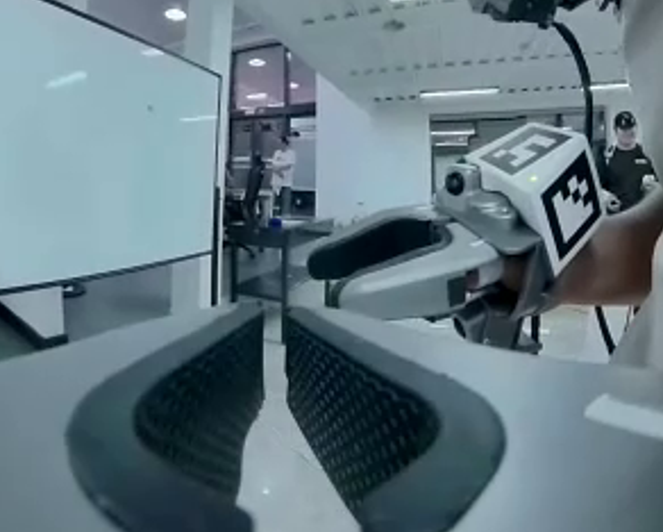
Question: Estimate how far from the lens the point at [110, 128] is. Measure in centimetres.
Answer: Depth: 95.1 centimetres.

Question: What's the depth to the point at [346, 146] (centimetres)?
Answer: It's 502.1 centimetres away.

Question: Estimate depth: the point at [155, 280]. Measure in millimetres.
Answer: Its depth is about 2818 millimetres.

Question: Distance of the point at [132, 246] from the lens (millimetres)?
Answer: Approximately 1180 millimetres.

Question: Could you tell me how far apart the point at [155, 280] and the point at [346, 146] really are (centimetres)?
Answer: Straight line: 343.8 centimetres.

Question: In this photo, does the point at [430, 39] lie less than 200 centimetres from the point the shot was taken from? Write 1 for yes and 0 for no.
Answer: 0

